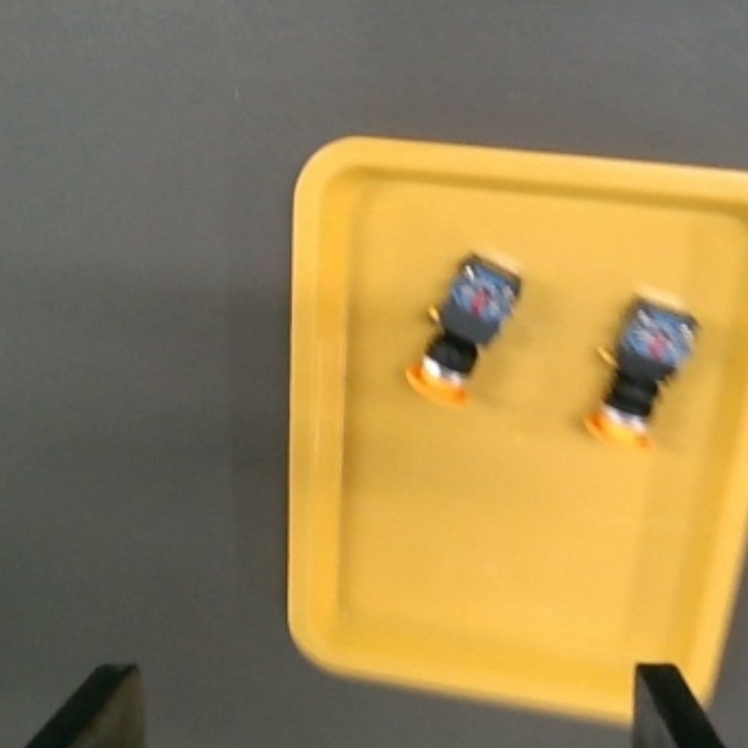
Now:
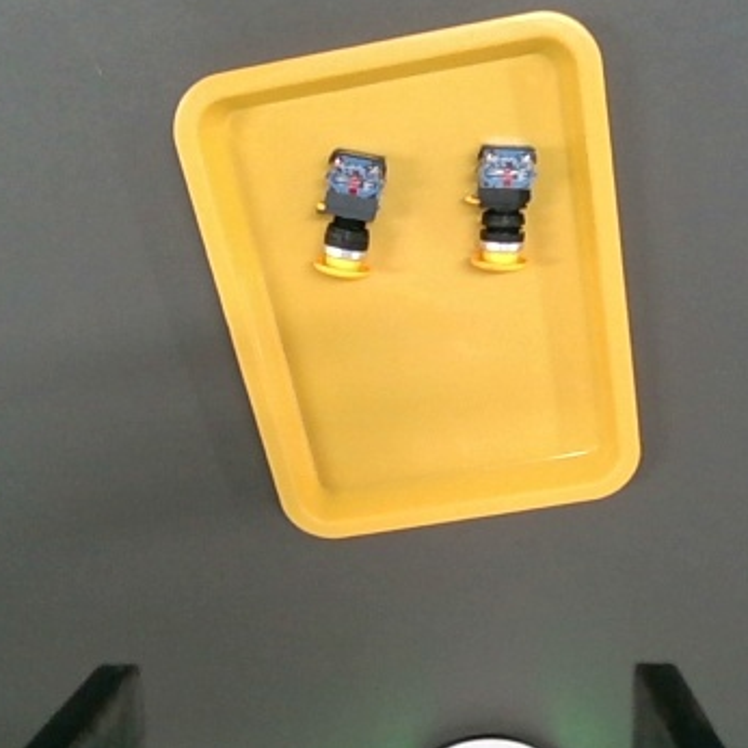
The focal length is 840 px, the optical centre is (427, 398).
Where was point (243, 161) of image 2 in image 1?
[362, 236]
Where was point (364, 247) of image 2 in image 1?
[467, 370]
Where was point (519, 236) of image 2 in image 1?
[647, 411]
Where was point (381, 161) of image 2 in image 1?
[517, 283]
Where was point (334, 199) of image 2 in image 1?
[451, 312]
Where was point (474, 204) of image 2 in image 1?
[606, 360]
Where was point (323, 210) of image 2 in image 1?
[434, 318]
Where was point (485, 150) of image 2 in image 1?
[639, 306]
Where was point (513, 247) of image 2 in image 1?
[636, 421]
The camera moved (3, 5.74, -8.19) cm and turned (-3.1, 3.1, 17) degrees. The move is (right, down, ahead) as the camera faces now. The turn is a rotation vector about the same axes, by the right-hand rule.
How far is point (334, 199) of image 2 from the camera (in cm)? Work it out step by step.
Same point in image 1: (451, 312)
Lens distortion: small
Without the rotation = (451, 312) rotated by (3.1, -3.1, -17) degrees = (373, 270)
Parallax in y = 270 - 199 = 71 px
Pixels from centre = 270 - 398 = -128 px
Depth = (focal length × move down - pixels from centre × move ahead) / parallax = (840 × 5.74 - (-128) × (-8.19)) / 71 = (4821.6 - 1048.32) / 71 = 3773.28 / 71 = 53.1 cm
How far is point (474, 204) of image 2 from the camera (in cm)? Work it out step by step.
Same point in image 1: (606, 360)
Lens distortion: small
Without the rotation = (606, 360) rotated by (3.1, -3.1, -17) degrees = (535, 272)
Parallax in y = 272 - 204 = 68 px
Pixels from centre = 272 - 398 = -126 px
Depth = (focal length × move down - pixels from centre × move ahead) / parallax = (840 × 5.74 - (-126) × (-8.19)) / 68 = (4821.6 - 1031.94) / 68 = 3789.66 / 68 = 55.7 cm
